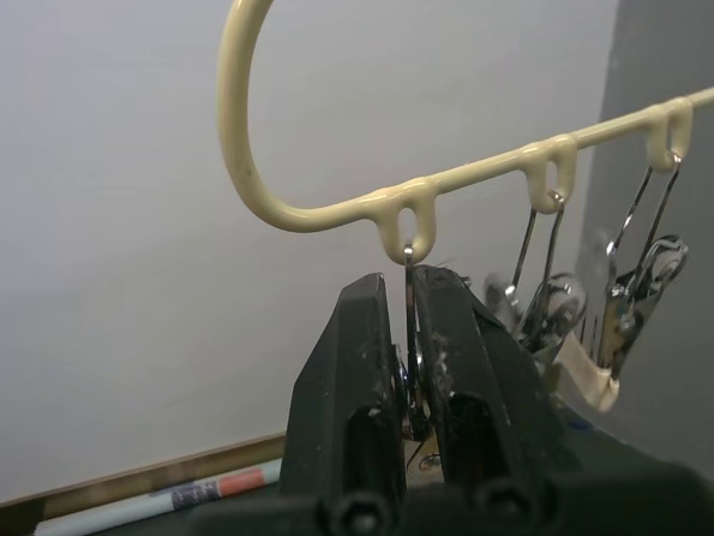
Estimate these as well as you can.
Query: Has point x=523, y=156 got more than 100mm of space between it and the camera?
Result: yes
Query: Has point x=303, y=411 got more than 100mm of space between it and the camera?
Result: no
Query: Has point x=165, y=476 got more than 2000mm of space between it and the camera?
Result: no
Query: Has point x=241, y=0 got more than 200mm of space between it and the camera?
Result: no
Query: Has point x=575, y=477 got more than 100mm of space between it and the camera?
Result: no
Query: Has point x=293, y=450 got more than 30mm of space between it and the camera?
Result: yes
